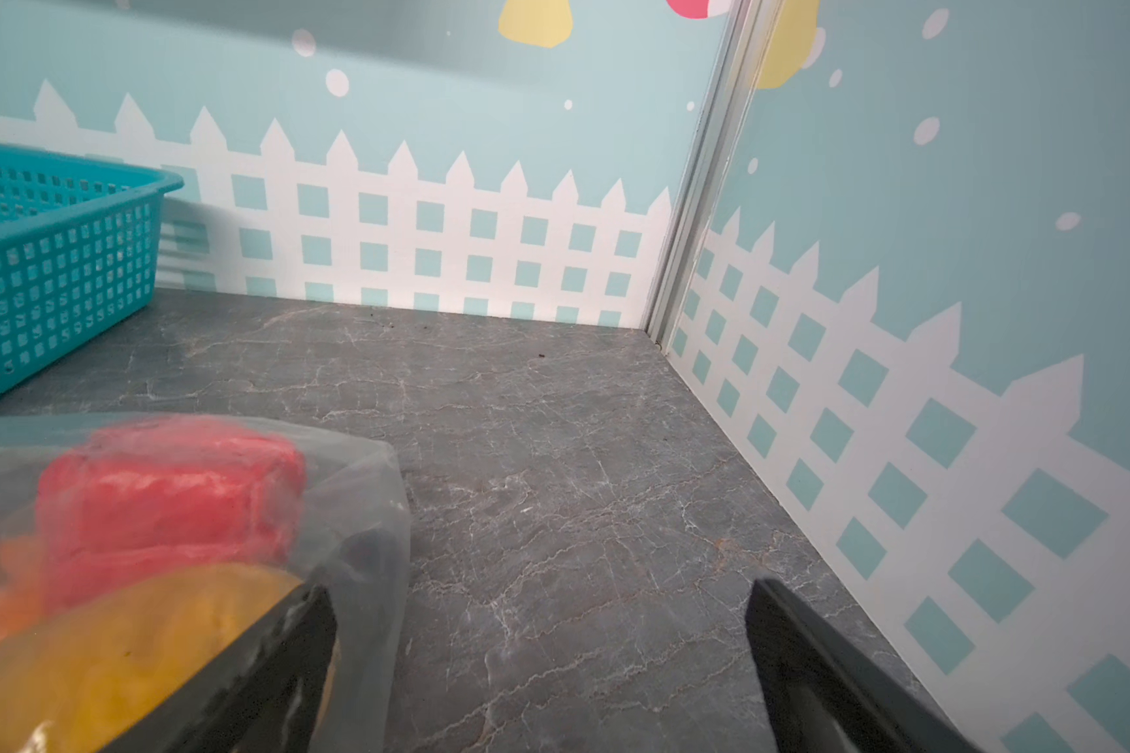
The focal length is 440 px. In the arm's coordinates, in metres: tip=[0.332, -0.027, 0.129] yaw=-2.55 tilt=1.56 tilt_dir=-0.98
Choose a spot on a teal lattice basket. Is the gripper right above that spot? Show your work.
Teal lattice basket: at (38, 225)
Going straight down, the gripper lands: below the image
Offset right in the image ≈ -0.287 m
Offset up in the image ≈ 0.201 m
Image right, in the arm's axes = (cos(yaw), sin(yaw)) = (cos(-2.55), sin(-2.55)) = (-0.830, -0.558)
Image up, in the arm's axes = (-sin(yaw), cos(yaw)) = (0.558, -0.830)
Move = offset right × image right + offset up × image up = -0.287 × (-0.830, -0.558) + 0.201 × (0.558, -0.830) = (0.350, -0.007) m
Target = tip + move = (0.332, -0.027) + (0.350, -0.007) = (0.682, -0.034) m
Distance to move = √(0.350² + (-0.007)²) = 0.350 m
Lined up (within 0.02 m)? 0.350 ≥ 0.02, so no
